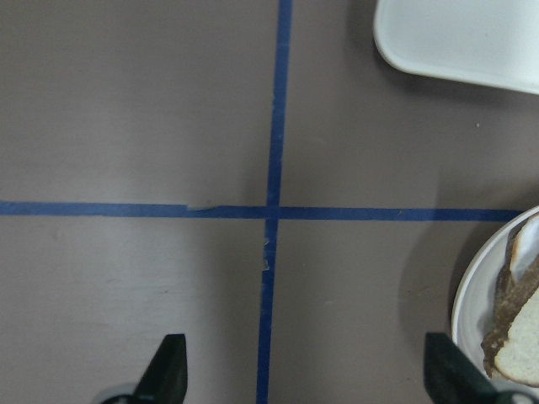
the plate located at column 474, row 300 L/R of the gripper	right
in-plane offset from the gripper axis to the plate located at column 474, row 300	15.2cm right; 4.0cm down
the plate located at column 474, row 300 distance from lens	31.9cm
